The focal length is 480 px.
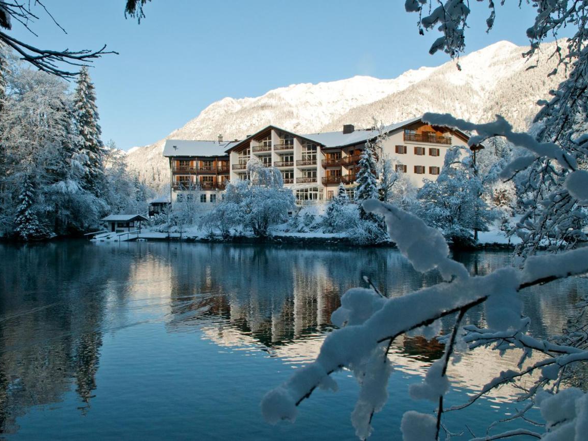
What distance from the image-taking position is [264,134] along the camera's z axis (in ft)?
195

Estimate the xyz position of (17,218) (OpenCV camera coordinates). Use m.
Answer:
(-24.49, -0.18, 42.13)

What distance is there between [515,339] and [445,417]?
18.3 ft

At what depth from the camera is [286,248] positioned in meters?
35.9

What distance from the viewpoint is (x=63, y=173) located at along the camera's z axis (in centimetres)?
4654

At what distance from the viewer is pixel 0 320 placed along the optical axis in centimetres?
1286

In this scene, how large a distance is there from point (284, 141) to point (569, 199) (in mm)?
56438

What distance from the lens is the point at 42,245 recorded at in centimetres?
3808

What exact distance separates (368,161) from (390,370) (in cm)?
4015

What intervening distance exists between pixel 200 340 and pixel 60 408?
4.11 metres

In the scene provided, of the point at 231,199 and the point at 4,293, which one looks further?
the point at 231,199

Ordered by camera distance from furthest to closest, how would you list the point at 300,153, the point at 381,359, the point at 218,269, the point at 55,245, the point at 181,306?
the point at 300,153 > the point at 55,245 > the point at 218,269 > the point at 181,306 > the point at 381,359

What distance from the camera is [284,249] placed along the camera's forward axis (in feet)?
116

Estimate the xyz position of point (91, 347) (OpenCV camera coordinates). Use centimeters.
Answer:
(-462, 289, 1090)

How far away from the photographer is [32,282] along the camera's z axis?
19.3 meters

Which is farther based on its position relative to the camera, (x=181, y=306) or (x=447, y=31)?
(x=181, y=306)

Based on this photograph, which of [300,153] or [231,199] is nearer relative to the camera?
[231,199]

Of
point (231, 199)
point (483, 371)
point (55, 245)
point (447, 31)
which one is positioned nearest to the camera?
point (447, 31)

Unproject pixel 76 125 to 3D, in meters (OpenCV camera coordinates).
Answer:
(-23.27, -10.20, 51.16)

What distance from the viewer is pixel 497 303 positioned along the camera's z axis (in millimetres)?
1101

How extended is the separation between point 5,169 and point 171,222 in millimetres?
16306

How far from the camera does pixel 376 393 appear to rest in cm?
120

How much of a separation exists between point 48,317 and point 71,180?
118 feet
